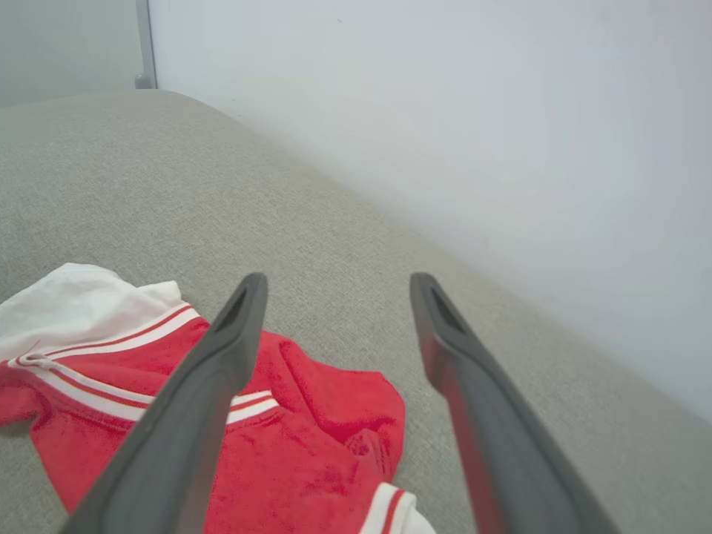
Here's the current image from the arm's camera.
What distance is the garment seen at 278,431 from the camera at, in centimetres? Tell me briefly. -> The camera is separated from the garment seen at 278,431 by 20.5 cm.
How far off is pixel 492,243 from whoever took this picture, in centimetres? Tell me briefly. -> The distance from the camera to pixel 492,243 is 60.8 cm.
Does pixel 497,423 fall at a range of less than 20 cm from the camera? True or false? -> true
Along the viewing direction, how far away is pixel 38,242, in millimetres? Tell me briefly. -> Pixel 38,242 appears at a camera distance of 304 mm.
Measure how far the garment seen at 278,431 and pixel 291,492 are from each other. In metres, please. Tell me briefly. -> Between the garment seen at 278,431 and pixel 291,492, the distance is 0.034 m.
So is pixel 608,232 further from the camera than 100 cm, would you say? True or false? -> false
